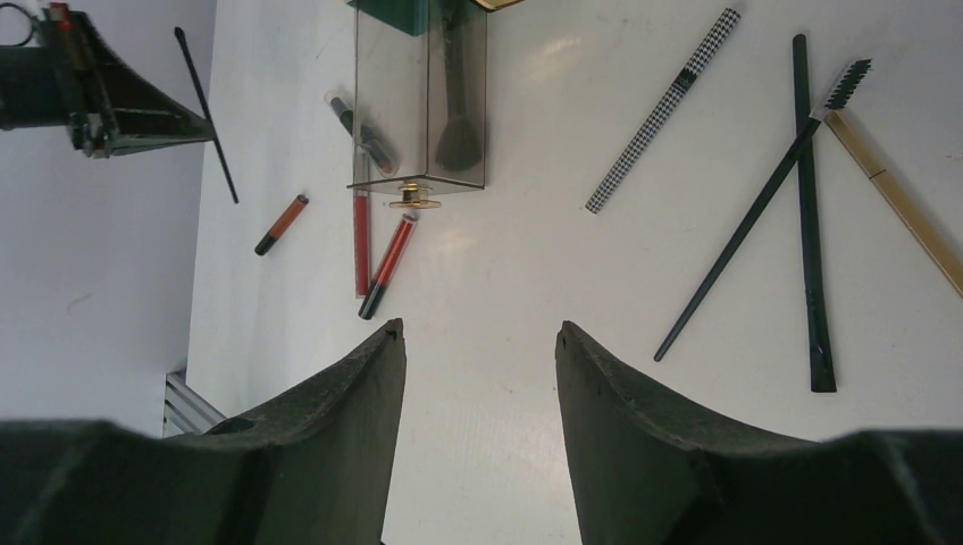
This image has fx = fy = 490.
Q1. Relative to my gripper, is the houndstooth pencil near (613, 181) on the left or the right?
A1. Going by the photo, right.

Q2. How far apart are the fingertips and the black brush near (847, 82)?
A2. 205 mm, roughly.

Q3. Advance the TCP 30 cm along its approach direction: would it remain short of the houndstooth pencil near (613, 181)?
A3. No.

